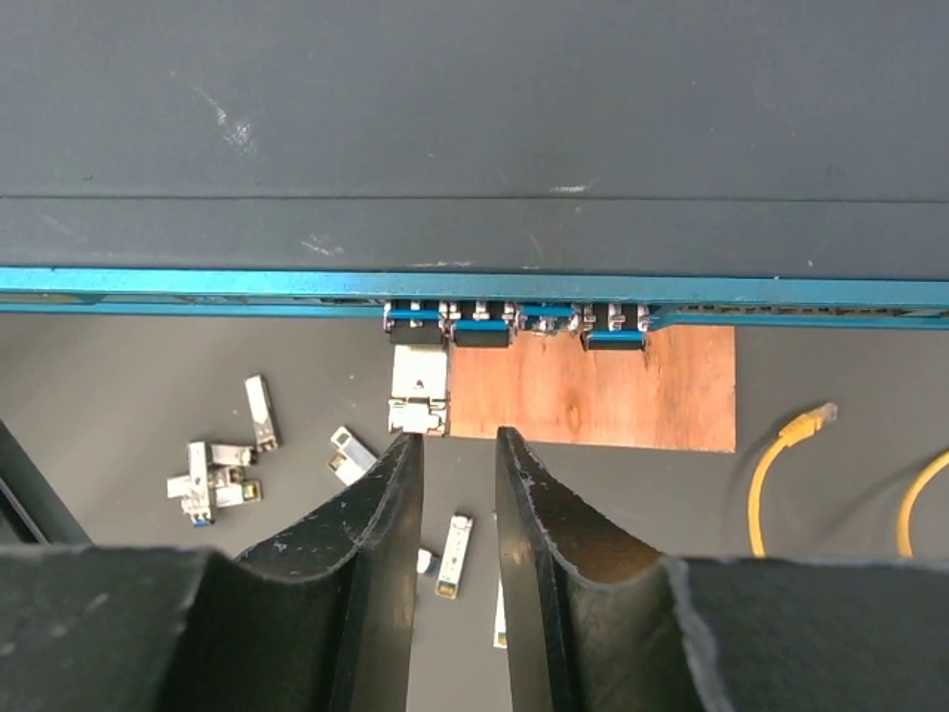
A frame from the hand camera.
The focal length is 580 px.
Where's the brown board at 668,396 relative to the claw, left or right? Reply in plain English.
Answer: Right, that's it.
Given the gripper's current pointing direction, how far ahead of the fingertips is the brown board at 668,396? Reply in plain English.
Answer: I'd say 15.4 cm.
